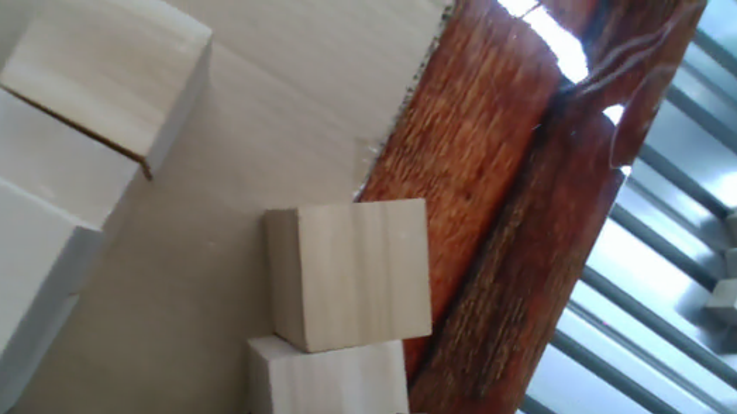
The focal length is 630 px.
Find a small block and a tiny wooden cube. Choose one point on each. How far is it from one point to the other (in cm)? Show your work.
Small block: at (327, 393), depth ≈ 26.4 cm
Tiny wooden cube: at (347, 248), depth ≈ 26.5 cm
Offset across the image ≈ 6.1 cm
Depth offset = 26.5 - 26.4 = 0.1 cm
Distance = sqrt(offset across the image^2 + depth offset^2) = sqrt(6.1^2 + 0.1^2) = 6.1 cm
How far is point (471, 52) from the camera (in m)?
0.348
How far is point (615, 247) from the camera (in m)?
0.363
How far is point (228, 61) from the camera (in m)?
0.316
